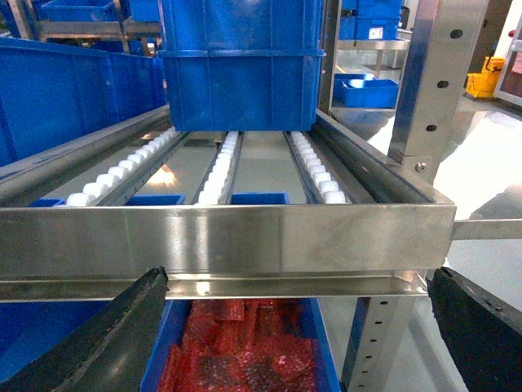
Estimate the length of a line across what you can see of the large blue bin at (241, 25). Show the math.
Actual size ≈ 31.5 cm
Edges: (161, 25), (320, 25)
Size in the image = 320 − 161 = 159 px
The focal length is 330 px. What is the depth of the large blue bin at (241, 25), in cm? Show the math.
Depth = focal length × actual size / size in the image = 330 × 31.5 / 159 = 65.4 cm
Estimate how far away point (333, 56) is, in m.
0.945
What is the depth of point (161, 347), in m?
0.647
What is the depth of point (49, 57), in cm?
51.4
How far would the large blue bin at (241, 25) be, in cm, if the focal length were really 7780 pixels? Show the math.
Depth = focal length × actual size / size in the image = 7780 × 31.5 / 159 = 1541.3 cm
